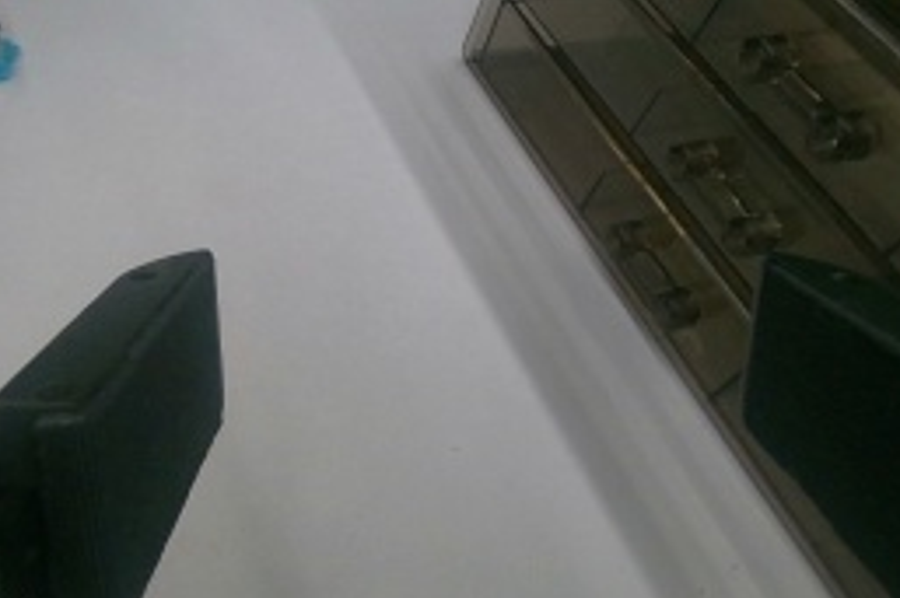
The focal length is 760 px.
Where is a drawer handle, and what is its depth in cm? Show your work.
Pixel: (838, 131)
Edges: (745, 42), (861, 159)
Span in the image = √((861 − 745)² + (159 − 42)²) = 165 px
Physical span ≈ 3.8 cm
Distance from the camera = focal length × physical span / span in the image = 760 × 3.8 / 165 = 17.5 cm
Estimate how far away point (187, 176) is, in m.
0.222
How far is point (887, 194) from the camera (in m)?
0.160
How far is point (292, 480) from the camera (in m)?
0.176
